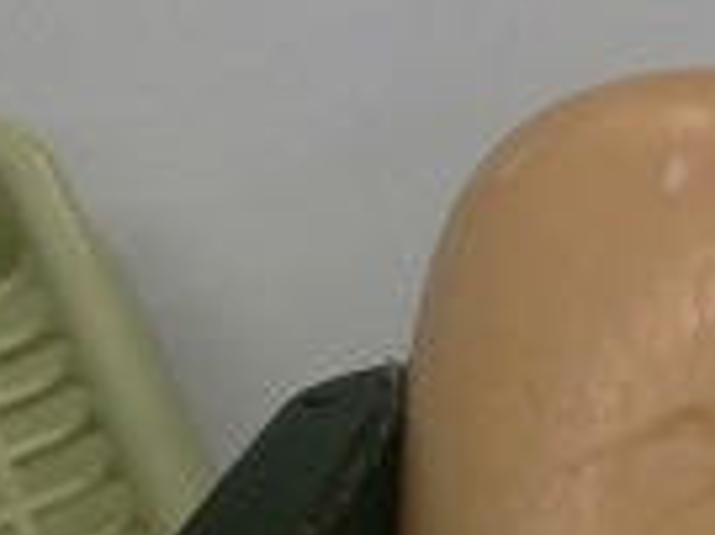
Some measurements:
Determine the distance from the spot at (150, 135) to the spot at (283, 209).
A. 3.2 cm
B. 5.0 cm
A

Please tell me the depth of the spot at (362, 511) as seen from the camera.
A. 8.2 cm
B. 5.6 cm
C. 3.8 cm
A

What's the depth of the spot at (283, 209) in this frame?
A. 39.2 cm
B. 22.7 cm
B

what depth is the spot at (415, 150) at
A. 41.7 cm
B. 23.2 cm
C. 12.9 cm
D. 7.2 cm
B

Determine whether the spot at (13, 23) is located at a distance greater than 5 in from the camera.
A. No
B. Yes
B

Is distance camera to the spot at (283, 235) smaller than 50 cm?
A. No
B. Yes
B

